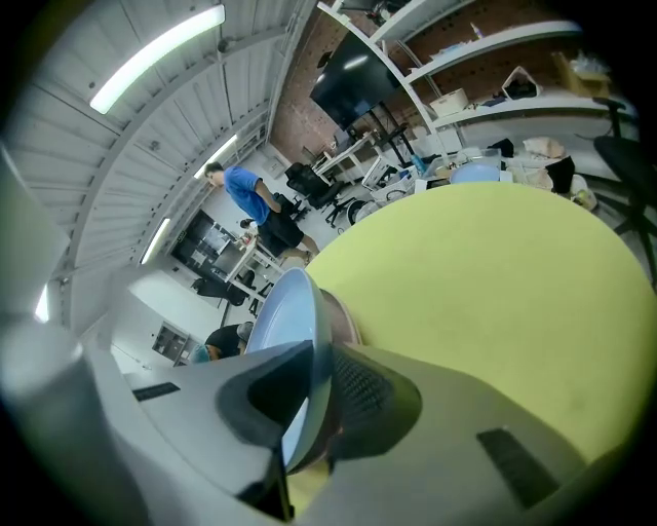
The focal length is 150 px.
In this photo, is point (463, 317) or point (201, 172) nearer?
point (463, 317)

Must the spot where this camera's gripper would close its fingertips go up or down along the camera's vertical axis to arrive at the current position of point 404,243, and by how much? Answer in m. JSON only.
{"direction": "up", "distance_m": 0.085}

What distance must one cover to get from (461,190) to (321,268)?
30.9 cm

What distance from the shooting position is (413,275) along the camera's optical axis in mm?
178

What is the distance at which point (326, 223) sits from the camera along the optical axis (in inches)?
108.02

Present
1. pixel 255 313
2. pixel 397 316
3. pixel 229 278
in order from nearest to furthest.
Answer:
pixel 397 316, pixel 229 278, pixel 255 313

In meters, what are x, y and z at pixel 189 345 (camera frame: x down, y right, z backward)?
(1.741, -2.917, -2.476)

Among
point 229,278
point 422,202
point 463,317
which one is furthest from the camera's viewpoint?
point 229,278

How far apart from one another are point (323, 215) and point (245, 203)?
2117mm

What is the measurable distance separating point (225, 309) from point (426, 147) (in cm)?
586.1

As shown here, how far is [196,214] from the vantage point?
13.030 ft

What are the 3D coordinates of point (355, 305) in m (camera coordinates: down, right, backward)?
(0.058, 0.043, -0.213)

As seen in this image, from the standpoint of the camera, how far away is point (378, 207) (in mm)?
1188

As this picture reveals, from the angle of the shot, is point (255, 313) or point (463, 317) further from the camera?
point (255, 313)

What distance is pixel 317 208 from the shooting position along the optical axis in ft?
7.686

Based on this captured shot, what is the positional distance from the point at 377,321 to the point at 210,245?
5696 mm

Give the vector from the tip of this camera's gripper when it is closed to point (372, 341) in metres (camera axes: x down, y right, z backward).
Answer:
(0.035, 0.061, -0.056)

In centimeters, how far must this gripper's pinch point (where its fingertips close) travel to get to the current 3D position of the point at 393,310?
10.8

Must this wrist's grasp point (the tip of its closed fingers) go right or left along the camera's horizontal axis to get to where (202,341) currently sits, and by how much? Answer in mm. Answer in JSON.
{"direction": "left", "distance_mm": 2665}

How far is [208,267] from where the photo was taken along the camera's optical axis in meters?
4.481

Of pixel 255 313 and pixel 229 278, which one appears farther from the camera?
pixel 255 313

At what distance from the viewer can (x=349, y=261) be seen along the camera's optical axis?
29.4 cm

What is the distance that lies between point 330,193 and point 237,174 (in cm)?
139.2

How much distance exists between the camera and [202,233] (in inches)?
165.44

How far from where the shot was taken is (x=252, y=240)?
2.439 m

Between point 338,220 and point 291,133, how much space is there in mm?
2891

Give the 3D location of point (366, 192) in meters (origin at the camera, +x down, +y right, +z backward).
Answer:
(-1.201, 0.698, -2.396)
